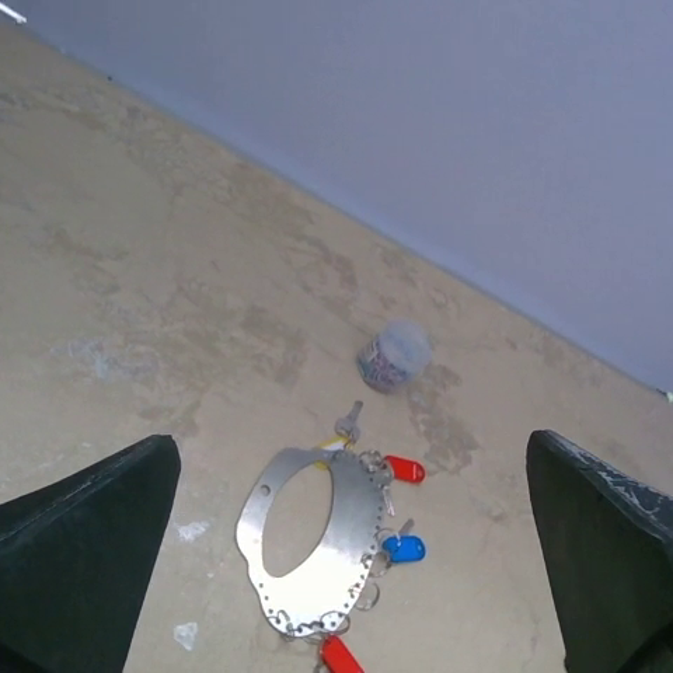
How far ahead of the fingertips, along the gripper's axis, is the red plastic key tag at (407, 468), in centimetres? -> The forward distance from the fingertips along the gripper's pointing direction to the red plastic key tag at (407, 468) is 22.2 centimetres.
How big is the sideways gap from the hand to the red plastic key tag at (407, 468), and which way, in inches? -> The arm's lateral step to align the jaws with the red plastic key tag at (407, 468) is 1.2 inches to the right.
